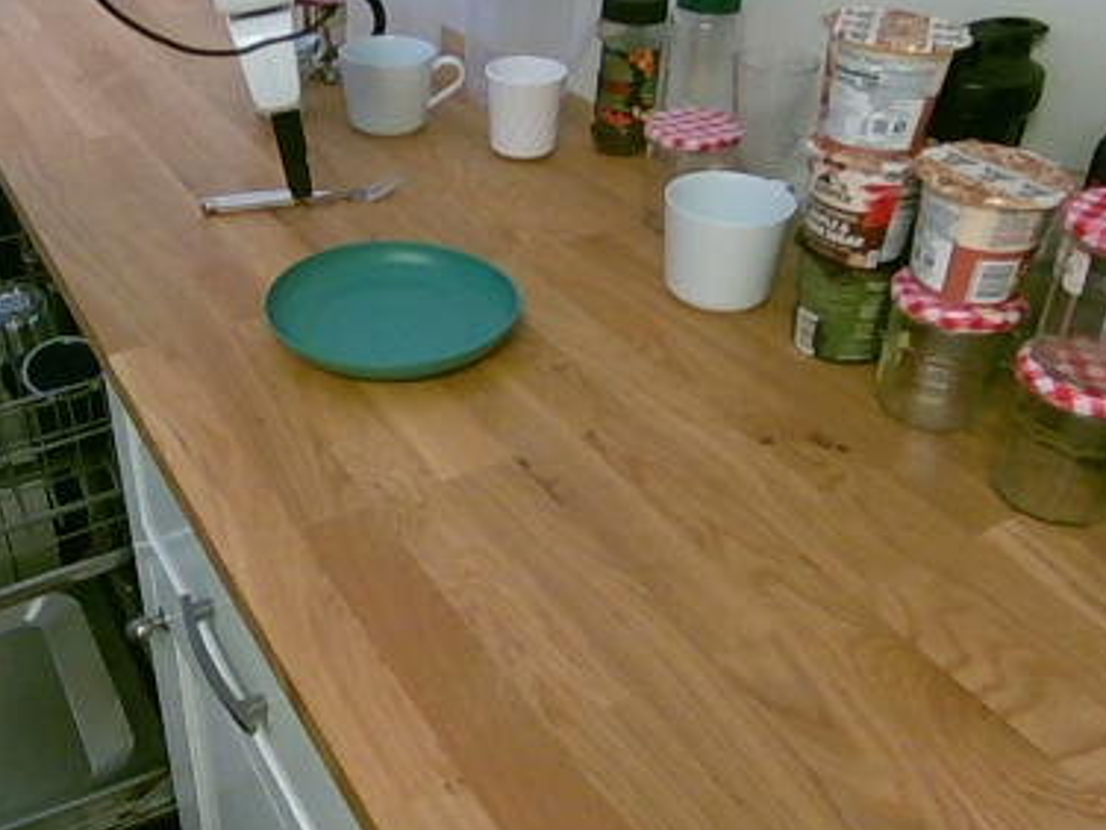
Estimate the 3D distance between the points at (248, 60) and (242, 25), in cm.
2.7
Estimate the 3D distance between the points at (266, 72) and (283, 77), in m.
0.014
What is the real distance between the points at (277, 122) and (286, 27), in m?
0.094
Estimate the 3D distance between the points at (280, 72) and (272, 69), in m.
0.007
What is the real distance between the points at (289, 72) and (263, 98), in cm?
3.0
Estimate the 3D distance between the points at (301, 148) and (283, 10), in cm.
12.6
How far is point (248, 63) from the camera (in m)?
0.890
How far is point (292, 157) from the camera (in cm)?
98.2
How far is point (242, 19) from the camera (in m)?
0.889
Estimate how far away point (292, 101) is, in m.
0.909
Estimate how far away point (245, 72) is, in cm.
89.3
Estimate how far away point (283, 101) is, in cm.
90.7
